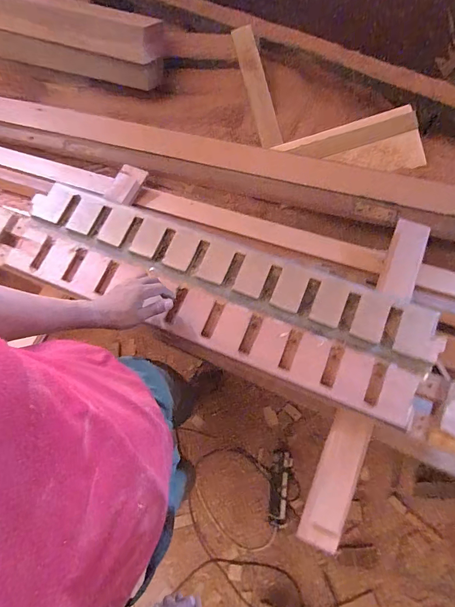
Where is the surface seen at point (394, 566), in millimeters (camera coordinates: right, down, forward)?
(604, 948, 1246)

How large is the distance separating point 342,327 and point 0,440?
0.605 metres

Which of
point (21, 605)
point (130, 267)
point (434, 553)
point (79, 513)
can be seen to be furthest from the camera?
point (434, 553)

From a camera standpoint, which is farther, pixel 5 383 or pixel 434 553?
pixel 434 553

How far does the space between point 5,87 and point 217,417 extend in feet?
4.714

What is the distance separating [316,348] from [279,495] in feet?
3.029

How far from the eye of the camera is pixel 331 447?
2.223 ft

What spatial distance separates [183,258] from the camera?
76.0cm

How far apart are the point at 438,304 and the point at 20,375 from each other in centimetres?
82.0

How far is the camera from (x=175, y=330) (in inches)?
27.67

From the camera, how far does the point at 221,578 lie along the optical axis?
4.139 ft

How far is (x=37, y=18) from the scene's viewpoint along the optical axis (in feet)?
3.110

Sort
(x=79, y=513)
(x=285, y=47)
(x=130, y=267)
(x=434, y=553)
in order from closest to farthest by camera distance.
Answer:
(x=79, y=513)
(x=130, y=267)
(x=285, y=47)
(x=434, y=553)

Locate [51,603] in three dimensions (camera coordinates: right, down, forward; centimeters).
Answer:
(-11.4, 19.5, 22.5)

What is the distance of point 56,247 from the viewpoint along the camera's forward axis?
2.570ft

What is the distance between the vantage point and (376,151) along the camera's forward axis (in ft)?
3.235

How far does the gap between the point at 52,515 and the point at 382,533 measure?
4.746 feet

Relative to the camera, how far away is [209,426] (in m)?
1.449

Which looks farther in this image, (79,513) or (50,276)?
(50,276)

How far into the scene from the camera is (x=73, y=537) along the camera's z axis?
24.9cm

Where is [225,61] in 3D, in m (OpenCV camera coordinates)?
(-0.006, -0.717, 1.023)

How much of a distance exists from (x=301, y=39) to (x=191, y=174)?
582mm

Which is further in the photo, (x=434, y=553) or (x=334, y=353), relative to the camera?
(x=434, y=553)
